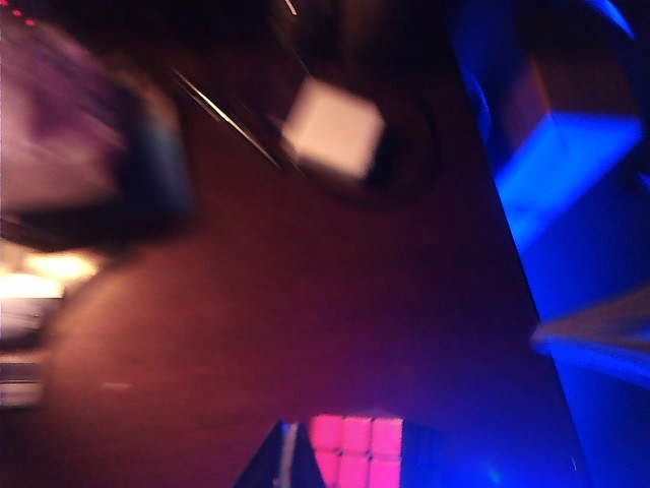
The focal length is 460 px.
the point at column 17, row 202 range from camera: 38.8 cm
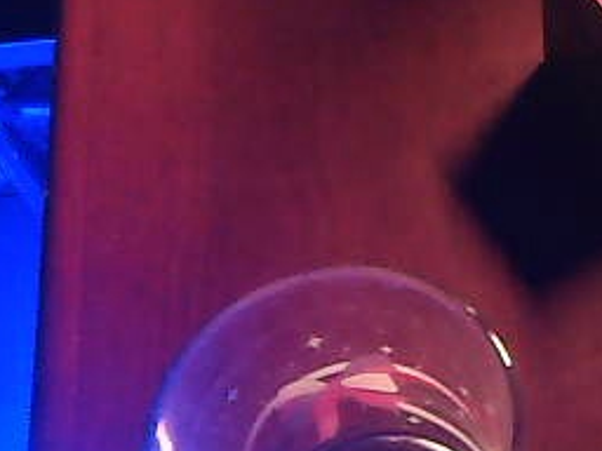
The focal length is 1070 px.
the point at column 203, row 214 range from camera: 36.4 cm
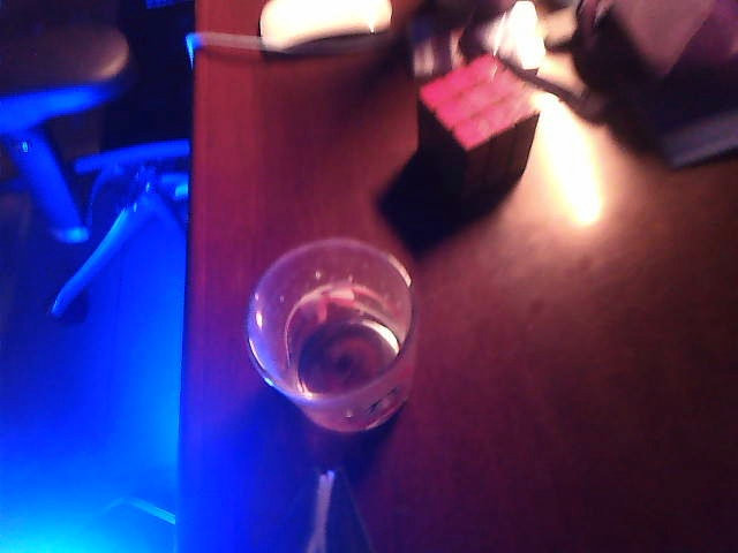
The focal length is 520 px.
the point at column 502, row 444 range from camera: 29.5 cm
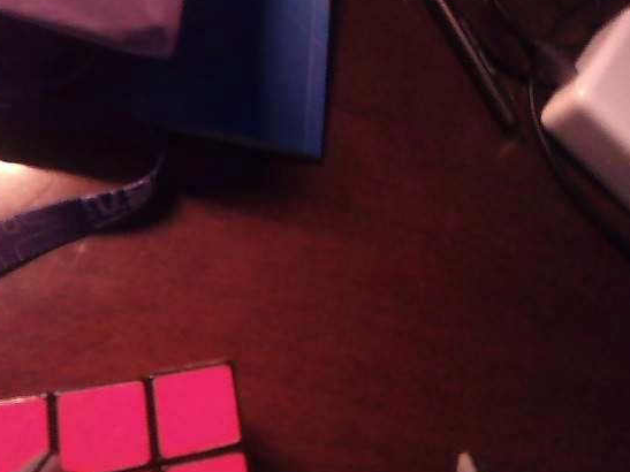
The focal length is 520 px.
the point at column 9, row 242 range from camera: 16.1 cm
